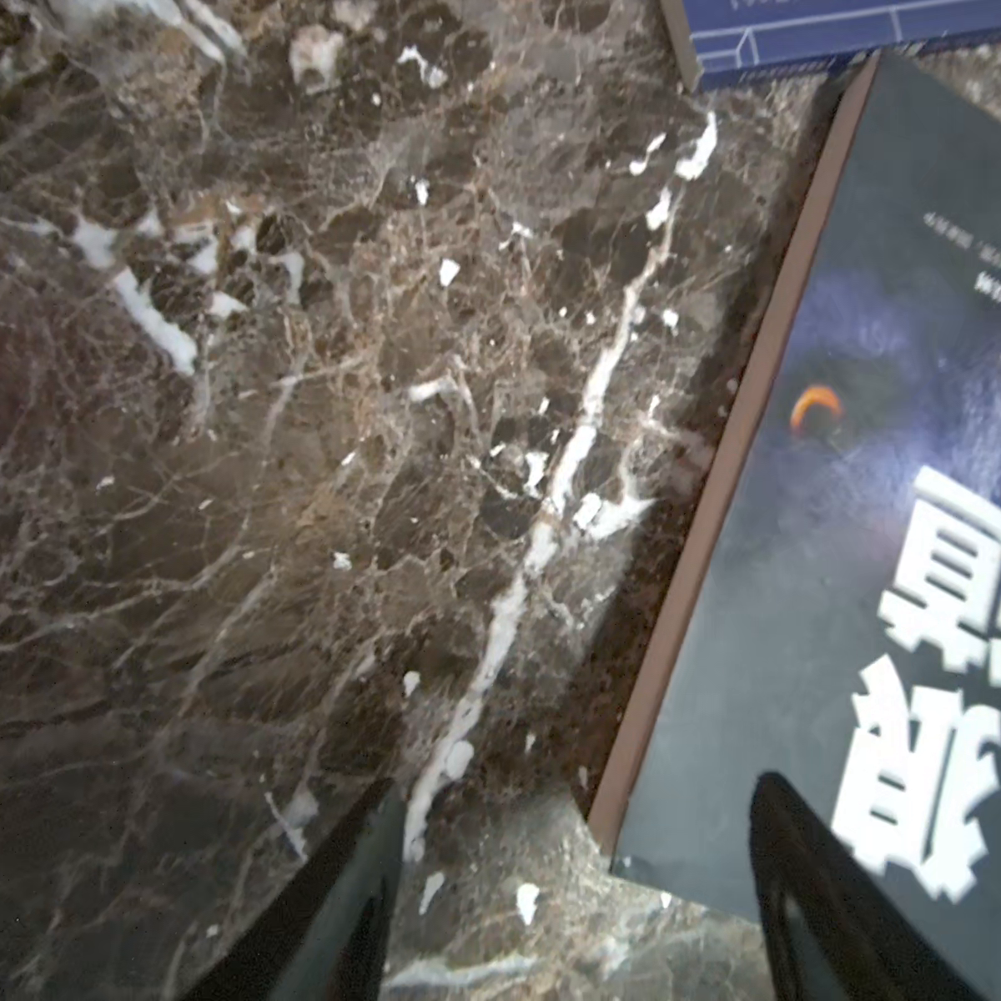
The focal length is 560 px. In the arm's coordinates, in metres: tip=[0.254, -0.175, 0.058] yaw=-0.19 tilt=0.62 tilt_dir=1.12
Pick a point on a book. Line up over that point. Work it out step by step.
Book: at (916, 631)
Spot straight below the gripper: (534, 730)
Offset right in the picture ≈ 0.098 m
Offset up in the picture ≈ 0.021 m
Picture right, in the arm's axes = (cos(yaw), sin(yaw)) = (cos(-0.19), sin(-0.19)) = (0.982, -0.189)
Picture up, in the arm's axes = (-sin(yaw), cos(yaw)) = (0.189, 0.982)
Move = offset right × picture right + offset up × picture up = 0.098 × (0.982, -0.189) + 0.021 × (0.189, 0.982) = (0.100, 0.002) m
Goal = tip + move = (0.254, -0.175) + (0.100, 0.002) = (0.354, -0.173) m
Length of the move = √(0.100² + 0.002²) = 0.100 m
Lined up already (within 0.02 m)? 0.100 ≥ 0.02, so no
